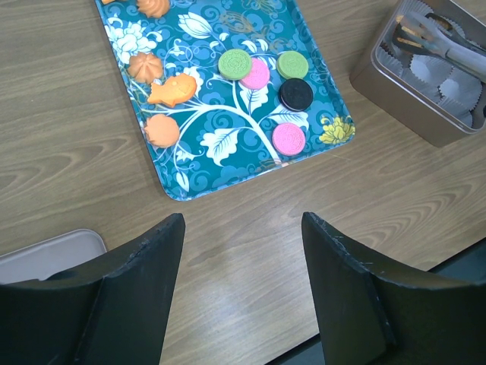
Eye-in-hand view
<question>So in this frame, is the gripper off to the right or the left of the tray seen at 223,148?
A. right
B. left</question>
<answer>A</answer>
<question>Is advancing the gripper 700 mm too little to take its fingertips up to the grey container seen at 372,79?
A. Yes
B. No</question>
<answer>B</answer>
<question>Imagine sliding the green cookie seen at 235,61 to where the grey container seen at 372,79 is: how far left/right, up/down and forward/back does it go, by the camera's axes?
A. right by 187 mm, down by 16 mm, forward by 21 mm
B. left by 187 mm, down by 16 mm, forward by 21 mm</question>
<answer>A</answer>
<question>Can you tell if your hand is to the left of the pink cookie seen at 257,79?
A. Yes
B. No</question>
<answer>A</answer>
